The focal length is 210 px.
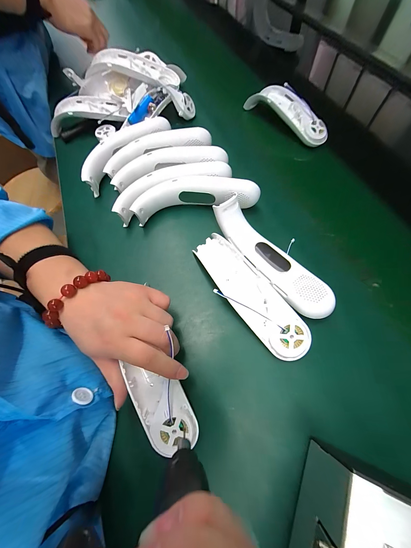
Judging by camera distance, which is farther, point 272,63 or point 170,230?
point 272,63

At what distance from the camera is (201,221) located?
1.111ft

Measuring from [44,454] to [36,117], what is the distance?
73.2 centimetres

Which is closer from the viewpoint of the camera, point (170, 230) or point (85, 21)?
point (170, 230)

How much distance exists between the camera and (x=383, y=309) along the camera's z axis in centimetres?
27.9

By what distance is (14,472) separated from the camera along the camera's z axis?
14.9 centimetres

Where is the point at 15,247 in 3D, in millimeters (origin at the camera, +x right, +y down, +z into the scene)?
(-237, -33, 257)

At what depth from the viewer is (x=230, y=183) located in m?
0.312

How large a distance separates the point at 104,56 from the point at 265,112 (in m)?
0.349

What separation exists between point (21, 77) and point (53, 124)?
6.33 inches

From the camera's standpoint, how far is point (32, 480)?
0.151 metres

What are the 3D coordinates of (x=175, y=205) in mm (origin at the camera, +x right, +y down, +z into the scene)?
(-53, -119, 362)

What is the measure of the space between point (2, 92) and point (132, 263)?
566 mm

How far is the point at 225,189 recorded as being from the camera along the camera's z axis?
314mm

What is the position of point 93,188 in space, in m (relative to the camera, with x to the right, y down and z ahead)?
(-0.204, -0.156, 0.374)

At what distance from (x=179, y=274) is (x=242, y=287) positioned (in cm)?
10.0

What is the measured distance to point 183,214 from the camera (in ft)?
1.173

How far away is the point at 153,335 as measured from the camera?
0.684 ft

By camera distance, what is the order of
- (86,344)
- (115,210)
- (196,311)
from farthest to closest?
(115,210), (196,311), (86,344)

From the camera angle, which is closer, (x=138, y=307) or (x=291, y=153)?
(x=138, y=307)

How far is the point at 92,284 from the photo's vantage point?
9.37 inches

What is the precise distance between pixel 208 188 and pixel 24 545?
38.1 centimetres

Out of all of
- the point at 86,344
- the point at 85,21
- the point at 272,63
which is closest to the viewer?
the point at 86,344
